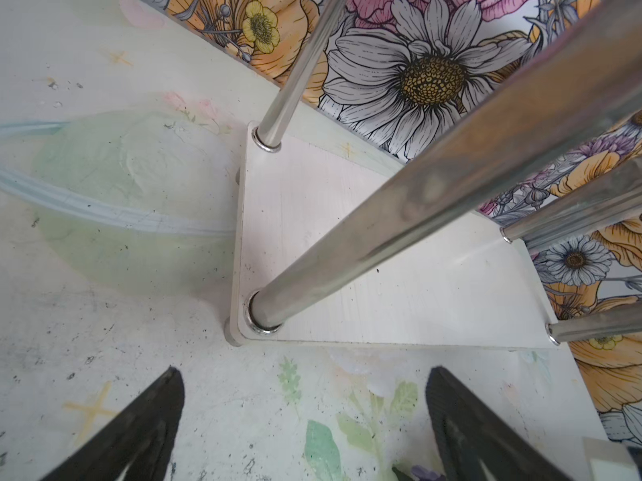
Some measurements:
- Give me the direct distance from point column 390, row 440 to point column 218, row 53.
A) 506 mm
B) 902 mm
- A
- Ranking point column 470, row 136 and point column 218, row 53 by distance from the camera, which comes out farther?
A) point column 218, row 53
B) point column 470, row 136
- A
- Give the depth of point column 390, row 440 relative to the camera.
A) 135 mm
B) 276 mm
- B
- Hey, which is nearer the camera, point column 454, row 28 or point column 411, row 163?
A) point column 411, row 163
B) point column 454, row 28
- A
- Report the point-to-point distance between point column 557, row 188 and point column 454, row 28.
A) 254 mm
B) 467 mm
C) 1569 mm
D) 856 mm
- B
